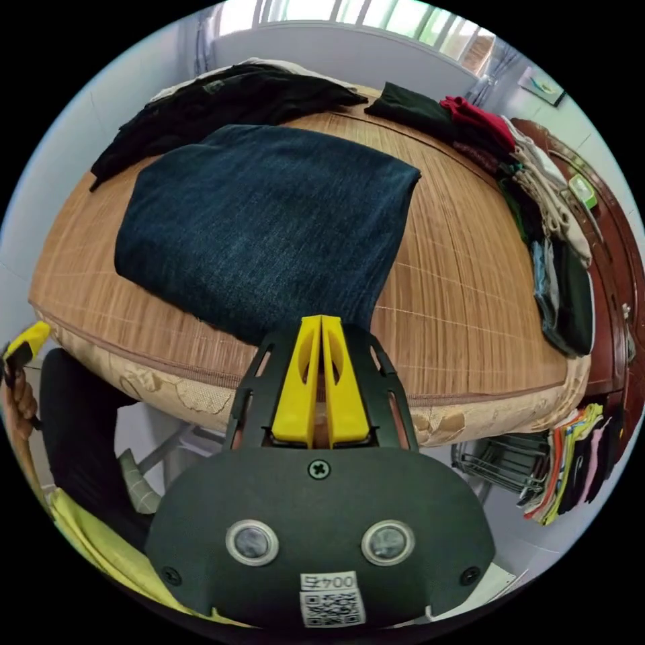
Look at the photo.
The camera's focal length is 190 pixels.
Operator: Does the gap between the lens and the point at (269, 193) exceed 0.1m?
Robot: Yes.
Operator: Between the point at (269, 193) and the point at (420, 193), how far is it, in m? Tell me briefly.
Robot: About 0.401m, straight-line.
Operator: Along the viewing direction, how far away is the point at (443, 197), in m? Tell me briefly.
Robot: Somewhere near 0.385m.
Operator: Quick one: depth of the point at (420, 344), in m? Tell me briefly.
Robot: Approximately 0.276m.
